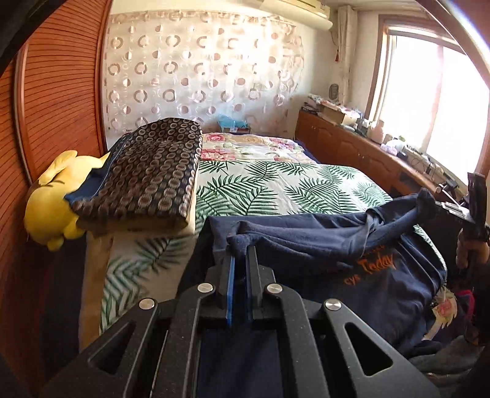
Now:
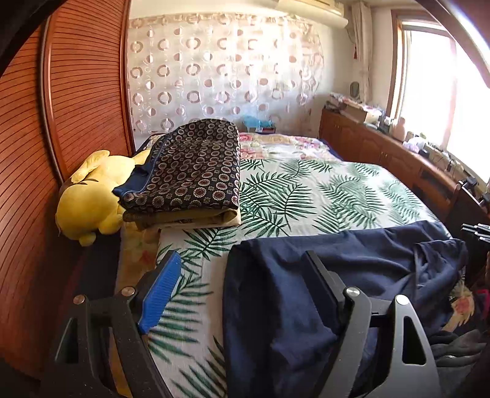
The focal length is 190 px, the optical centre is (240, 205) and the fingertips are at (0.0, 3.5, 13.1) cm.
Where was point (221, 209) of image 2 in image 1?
[169, 219]
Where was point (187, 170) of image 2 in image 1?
[139, 174]
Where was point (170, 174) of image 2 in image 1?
[123, 179]
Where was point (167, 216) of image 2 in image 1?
[117, 224]
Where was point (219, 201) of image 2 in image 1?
[164, 210]
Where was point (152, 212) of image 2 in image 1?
[102, 220]
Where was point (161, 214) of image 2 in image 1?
[110, 223]
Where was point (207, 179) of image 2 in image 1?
[155, 185]
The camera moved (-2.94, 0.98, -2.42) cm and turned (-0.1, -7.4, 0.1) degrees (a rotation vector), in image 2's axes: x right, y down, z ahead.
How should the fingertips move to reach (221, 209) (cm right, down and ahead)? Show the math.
Match in image 1: (169, 219)
Lens distortion: too large to triangulate
Estimated depth ~ 24.0 cm
Right of the camera = (x - centre x) * depth / focal length = (221 - 240) * 24.0 / 190 = -2.4 cm
Down from the camera = (y - centre y) * depth / focal length = (209 - 205) * 24.0 / 190 = 0.5 cm
From the fingertips = (right, down, depth) - fingertips = (-2.4, 0.5, 24.0) - (0.0, 3.5, 13.1) = (-2.4, -3.0, 10.9) cm
Would the fingertips close on that exact spot? no
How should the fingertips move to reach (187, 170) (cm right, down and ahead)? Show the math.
Match in image 1: (139, 174)
Lens distortion: too large to triangulate
Estimated depth ~ 27.4 cm
Right of the camera ~ -8.0 cm
Down from the camera ~ -5.3 cm
From the fingertips = (right, down, depth) - fingertips = (-8.0, -5.3, 27.4) - (0.0, 3.5, 13.1) = (-8.0, -8.8, 14.3) cm
Would the fingertips close on that exact spot? no
